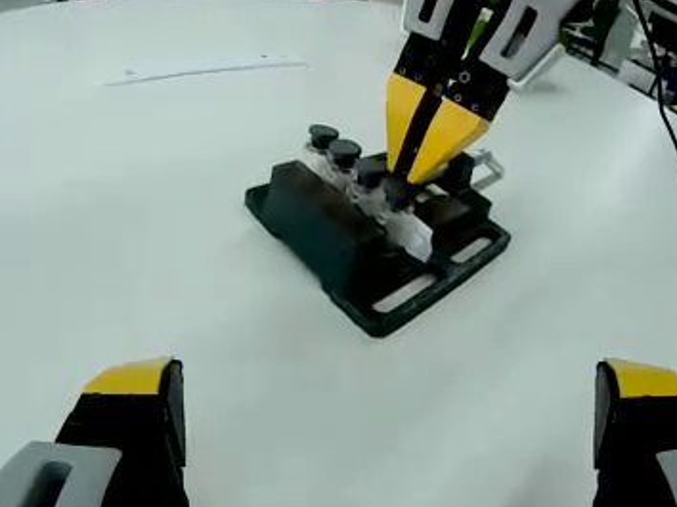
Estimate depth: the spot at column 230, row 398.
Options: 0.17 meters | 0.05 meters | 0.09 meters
0.17 meters
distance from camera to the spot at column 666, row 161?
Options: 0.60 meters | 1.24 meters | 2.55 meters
0.60 meters
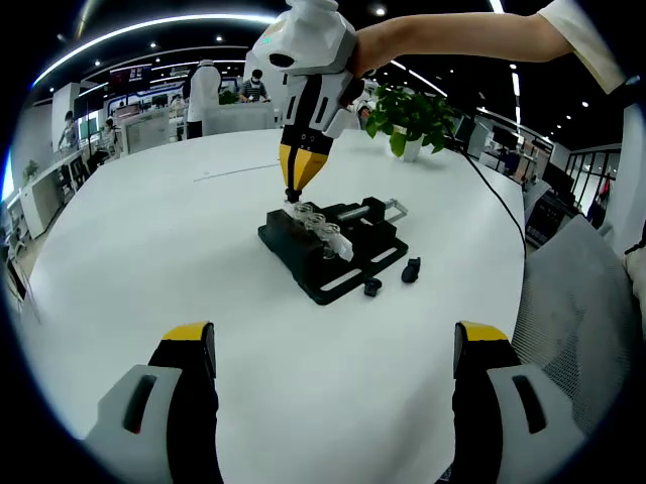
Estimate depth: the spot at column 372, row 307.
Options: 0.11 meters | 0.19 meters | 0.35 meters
0.19 meters
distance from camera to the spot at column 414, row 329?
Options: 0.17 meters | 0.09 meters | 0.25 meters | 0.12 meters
0.17 meters
